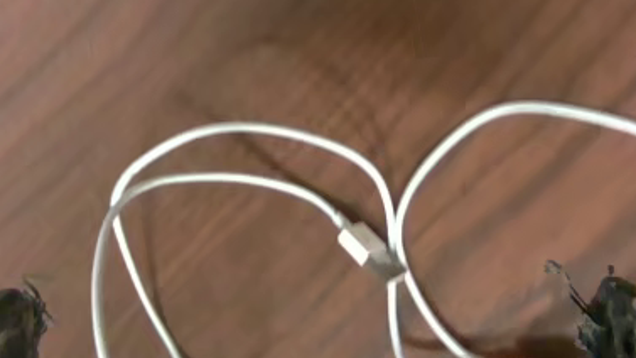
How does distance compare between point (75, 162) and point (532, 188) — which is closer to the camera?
point (532, 188)

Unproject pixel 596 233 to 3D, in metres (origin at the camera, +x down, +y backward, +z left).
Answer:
(0.019, -0.195, -0.097)

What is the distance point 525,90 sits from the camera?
0.203 meters

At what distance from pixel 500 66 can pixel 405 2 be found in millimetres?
45

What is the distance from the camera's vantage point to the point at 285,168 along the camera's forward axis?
228 millimetres

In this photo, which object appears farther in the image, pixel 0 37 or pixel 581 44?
pixel 0 37

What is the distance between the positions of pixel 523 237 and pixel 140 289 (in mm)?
161

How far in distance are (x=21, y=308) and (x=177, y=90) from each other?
0.168 metres

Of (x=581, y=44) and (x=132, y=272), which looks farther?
(x=132, y=272)

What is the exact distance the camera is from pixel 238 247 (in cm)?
23.3

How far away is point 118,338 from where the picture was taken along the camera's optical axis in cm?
24.7

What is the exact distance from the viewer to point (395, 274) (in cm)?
21.2

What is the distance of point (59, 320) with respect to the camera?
0.256m

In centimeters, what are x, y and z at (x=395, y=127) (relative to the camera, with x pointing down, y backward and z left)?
(-2.1, -21.7, -3.0)

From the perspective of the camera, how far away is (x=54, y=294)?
10.16 inches

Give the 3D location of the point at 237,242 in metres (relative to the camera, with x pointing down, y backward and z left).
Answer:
(0.026, -0.233, 0.034)

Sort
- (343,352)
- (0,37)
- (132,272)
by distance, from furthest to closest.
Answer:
1. (0,37)
2. (132,272)
3. (343,352)

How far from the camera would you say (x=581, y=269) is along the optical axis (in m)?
0.196

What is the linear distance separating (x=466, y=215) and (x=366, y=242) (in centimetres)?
3.8

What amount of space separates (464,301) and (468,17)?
107 millimetres

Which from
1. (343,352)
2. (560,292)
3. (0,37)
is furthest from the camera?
(0,37)

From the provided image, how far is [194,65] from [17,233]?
12.4cm

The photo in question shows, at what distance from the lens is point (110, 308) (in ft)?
0.816
